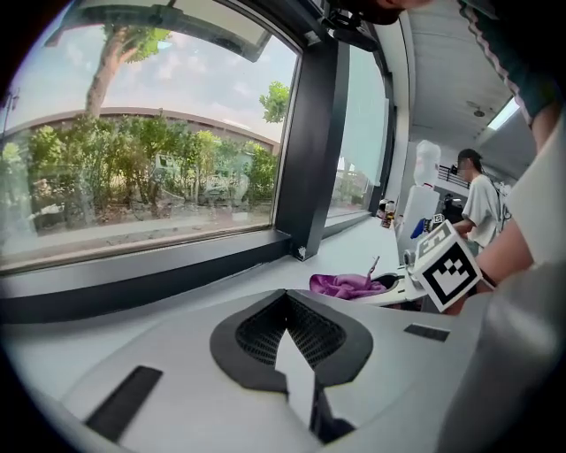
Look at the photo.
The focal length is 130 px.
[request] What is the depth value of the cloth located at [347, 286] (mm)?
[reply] 206
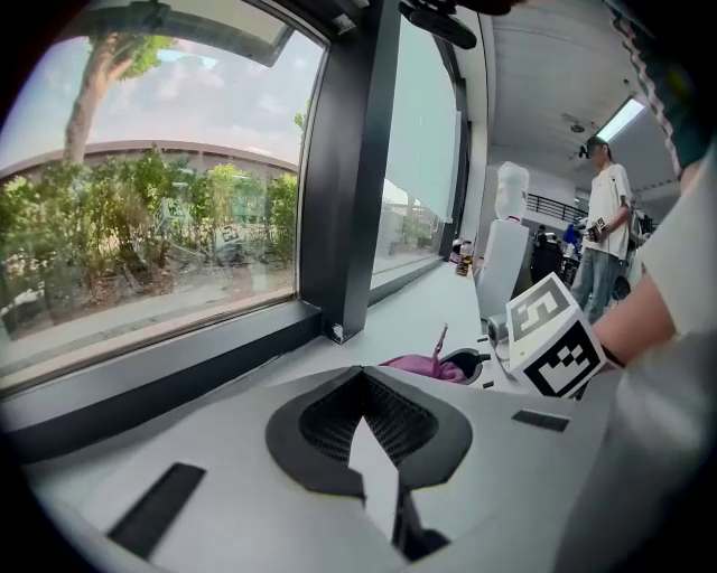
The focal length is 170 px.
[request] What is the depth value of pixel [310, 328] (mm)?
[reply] 278
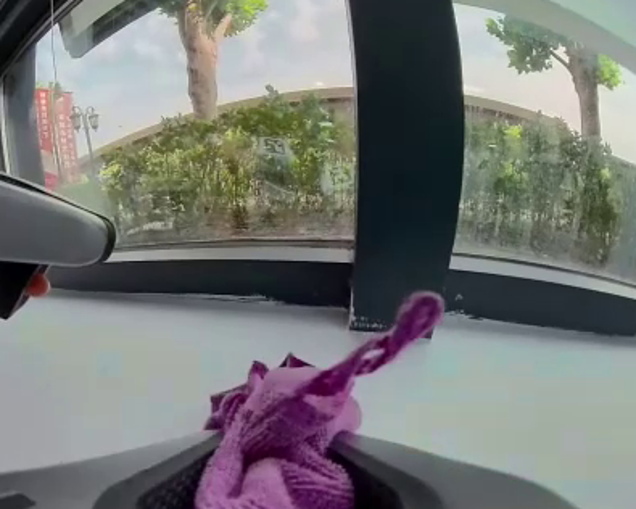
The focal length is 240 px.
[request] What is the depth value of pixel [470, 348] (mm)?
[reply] 189
